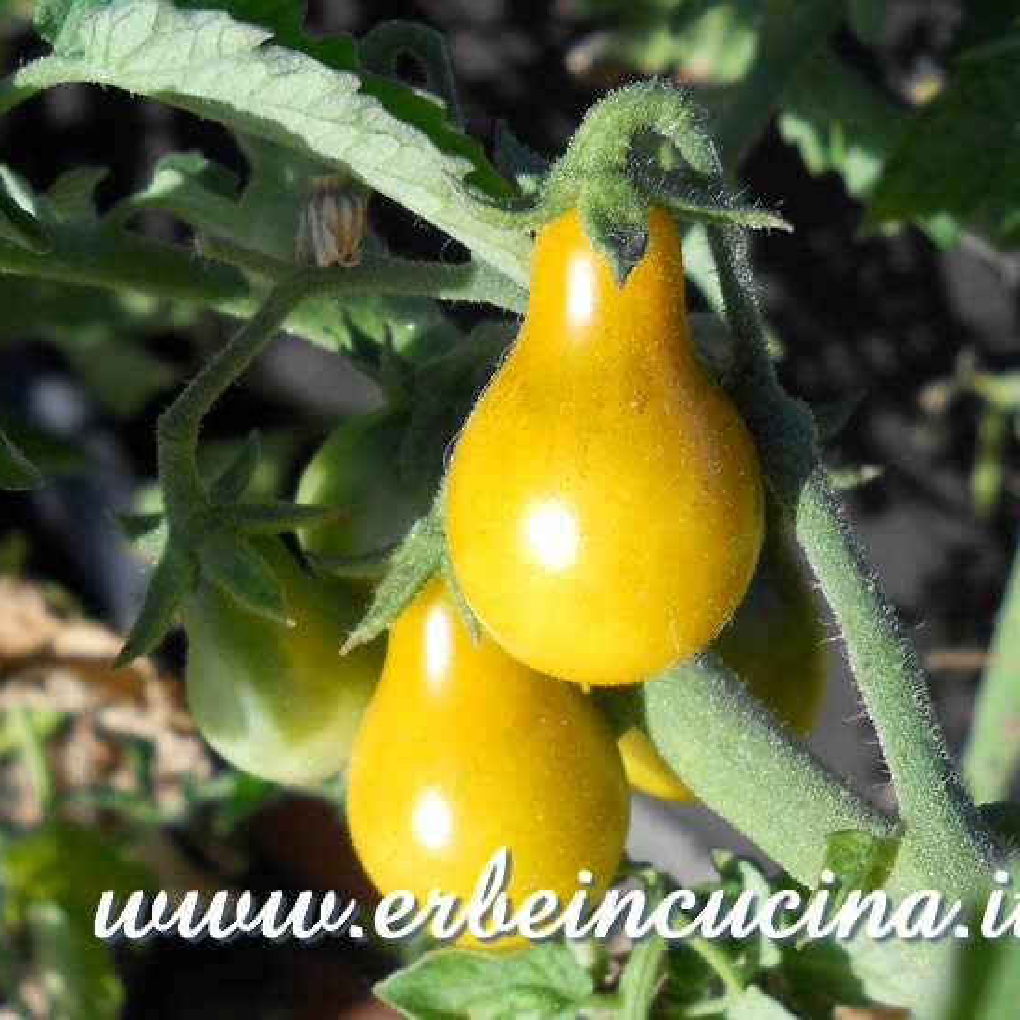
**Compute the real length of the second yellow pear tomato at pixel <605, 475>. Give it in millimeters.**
44

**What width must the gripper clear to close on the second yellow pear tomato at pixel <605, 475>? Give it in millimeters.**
29

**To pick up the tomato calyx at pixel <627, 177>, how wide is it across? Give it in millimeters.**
23

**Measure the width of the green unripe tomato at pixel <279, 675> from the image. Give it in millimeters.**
23

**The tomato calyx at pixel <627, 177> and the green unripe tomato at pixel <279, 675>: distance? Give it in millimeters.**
79

